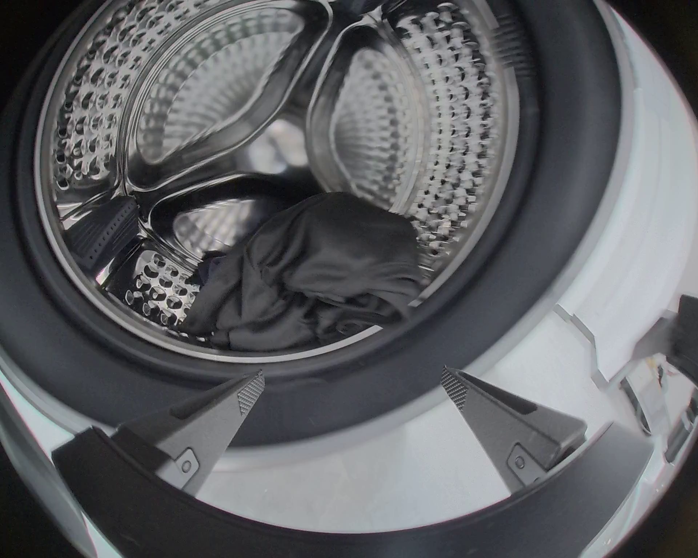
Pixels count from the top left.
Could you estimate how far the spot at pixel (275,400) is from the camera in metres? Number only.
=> 0.126
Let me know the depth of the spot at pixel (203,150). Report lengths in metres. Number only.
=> 0.180
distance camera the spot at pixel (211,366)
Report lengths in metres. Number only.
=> 0.118
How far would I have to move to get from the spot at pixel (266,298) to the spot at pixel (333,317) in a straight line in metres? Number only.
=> 0.064
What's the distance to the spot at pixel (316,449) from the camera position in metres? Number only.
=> 0.107
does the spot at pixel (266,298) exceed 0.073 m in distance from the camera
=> Yes.
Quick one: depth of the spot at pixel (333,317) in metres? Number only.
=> 0.175
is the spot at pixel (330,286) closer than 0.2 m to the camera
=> Yes.
